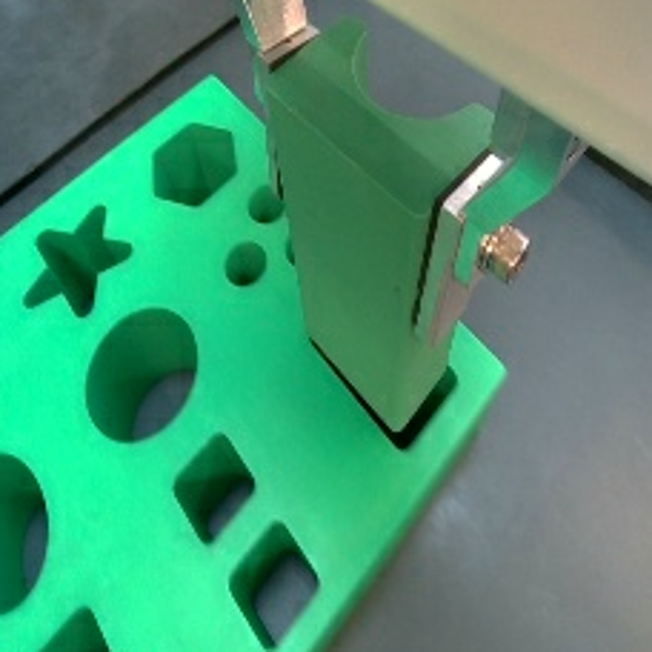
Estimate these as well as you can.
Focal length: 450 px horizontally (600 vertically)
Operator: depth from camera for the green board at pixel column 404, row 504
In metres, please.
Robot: Roughly 0.181 m.
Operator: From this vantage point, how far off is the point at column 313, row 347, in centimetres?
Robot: Roughly 21.2 cm.
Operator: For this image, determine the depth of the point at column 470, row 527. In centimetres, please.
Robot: Roughly 22.3 cm.
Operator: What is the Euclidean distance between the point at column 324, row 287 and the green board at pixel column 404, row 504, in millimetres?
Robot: Roughly 74 mm.
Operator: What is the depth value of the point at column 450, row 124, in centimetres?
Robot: Roughly 12.1 cm.
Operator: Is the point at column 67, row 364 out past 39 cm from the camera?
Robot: Nope.
